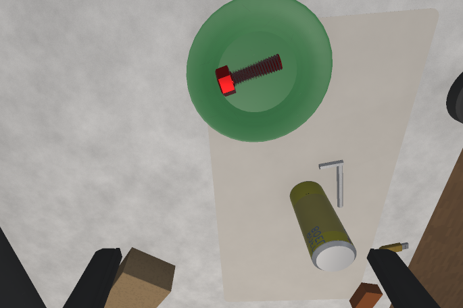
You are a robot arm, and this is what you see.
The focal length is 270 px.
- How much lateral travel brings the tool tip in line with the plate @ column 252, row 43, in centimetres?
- Right: 3.2 cm
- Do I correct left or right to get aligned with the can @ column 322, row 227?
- Right
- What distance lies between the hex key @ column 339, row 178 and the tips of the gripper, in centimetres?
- About 37.9 cm
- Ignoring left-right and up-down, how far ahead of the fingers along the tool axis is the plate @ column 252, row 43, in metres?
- About 0.299 m
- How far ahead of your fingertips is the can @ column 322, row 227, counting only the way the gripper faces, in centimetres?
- About 18.8 cm
